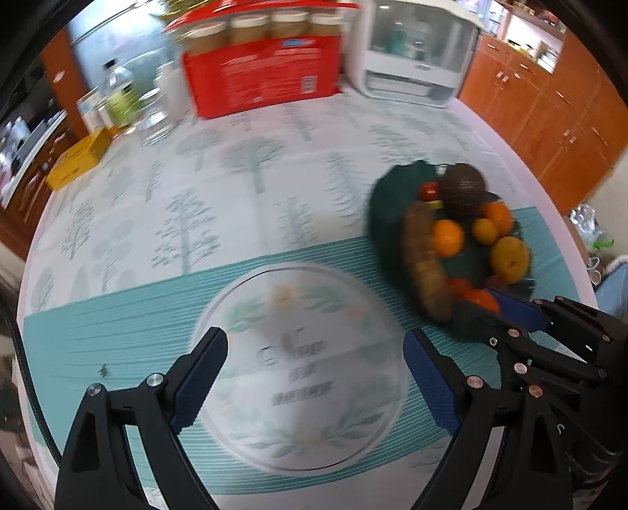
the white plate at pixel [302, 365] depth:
19.9 cm
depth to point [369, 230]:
23.1 cm
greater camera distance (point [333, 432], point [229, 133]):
point [229, 133]
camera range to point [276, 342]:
20.7 cm
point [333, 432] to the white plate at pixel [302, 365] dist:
6.9 cm
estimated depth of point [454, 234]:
21.4 cm
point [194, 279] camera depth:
22.9 cm
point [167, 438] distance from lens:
4.5 cm
